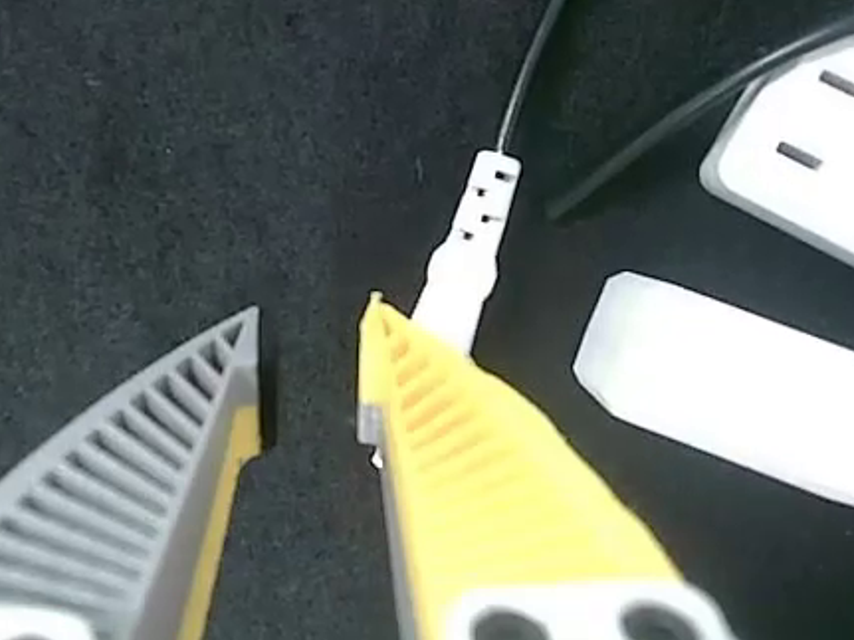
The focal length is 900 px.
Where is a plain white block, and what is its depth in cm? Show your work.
Position in the image: (781, 383)
Opposite edges: (749, 468), (801, 331)
Size in pixels = √((801 − 749)² + (468 − 331)²) = 147 px
Physical size ≈ 2.1 cm
Depth = focal length × physical size / size in pixels = 900 × 2.1 / 147 = 12.9 cm
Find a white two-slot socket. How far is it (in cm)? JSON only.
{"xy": [841, 149], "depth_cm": 13.4}
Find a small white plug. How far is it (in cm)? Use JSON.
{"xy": [464, 252], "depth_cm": 14.3}
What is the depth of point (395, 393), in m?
0.11
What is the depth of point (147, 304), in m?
0.17
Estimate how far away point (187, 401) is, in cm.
10.9
